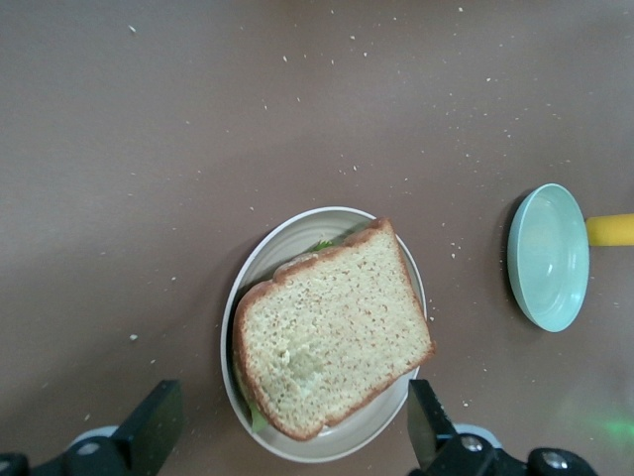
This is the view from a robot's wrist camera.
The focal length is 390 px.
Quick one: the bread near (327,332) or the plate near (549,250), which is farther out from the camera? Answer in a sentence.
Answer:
Depth comparison of the plate near (549,250) and the bread near (327,332): the farther is the plate.
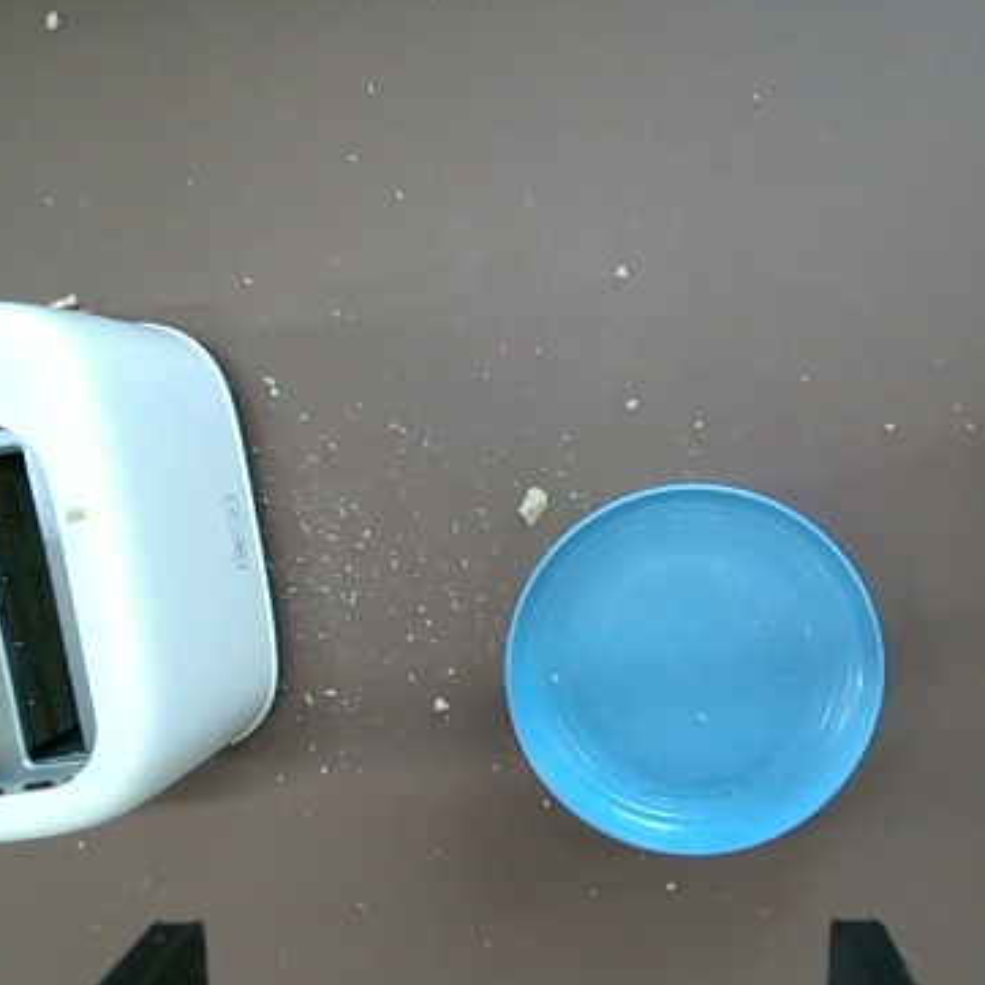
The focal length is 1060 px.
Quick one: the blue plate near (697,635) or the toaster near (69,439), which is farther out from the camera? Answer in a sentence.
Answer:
Depth comparison of the toaster near (69,439) and the blue plate near (697,635): the farther is the blue plate.
